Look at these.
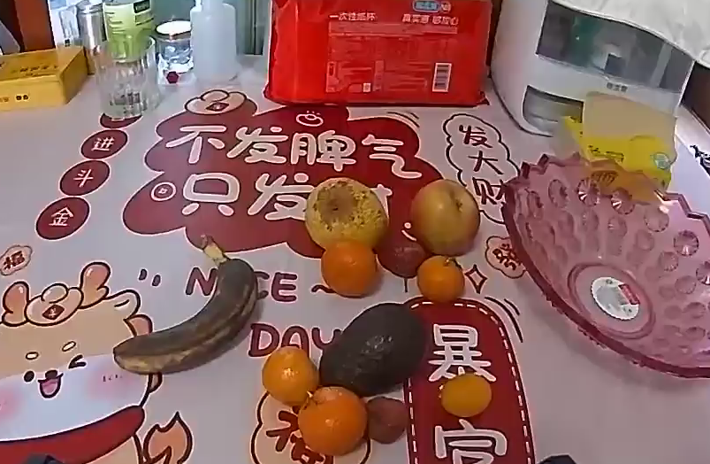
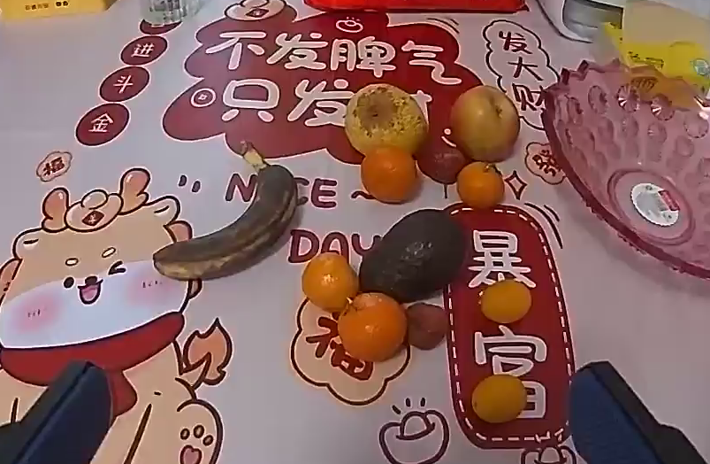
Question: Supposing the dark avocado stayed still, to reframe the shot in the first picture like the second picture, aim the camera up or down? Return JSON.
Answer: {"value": "down"}

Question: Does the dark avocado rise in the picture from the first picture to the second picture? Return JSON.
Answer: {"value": "yes"}

